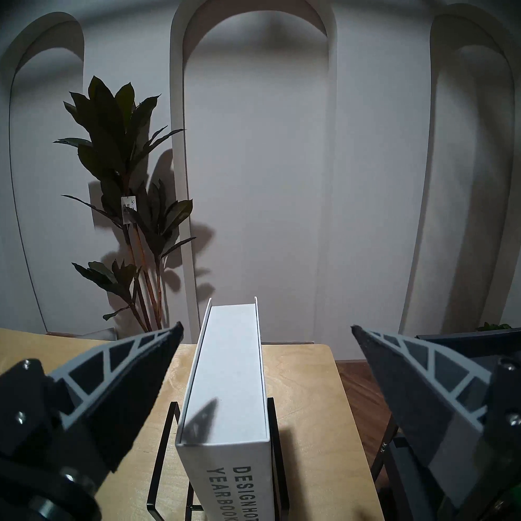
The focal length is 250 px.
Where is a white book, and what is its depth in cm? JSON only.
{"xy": [224, 449], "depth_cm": 11.4}
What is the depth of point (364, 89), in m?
1.129
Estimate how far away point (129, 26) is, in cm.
101.0
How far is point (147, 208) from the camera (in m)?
1.212
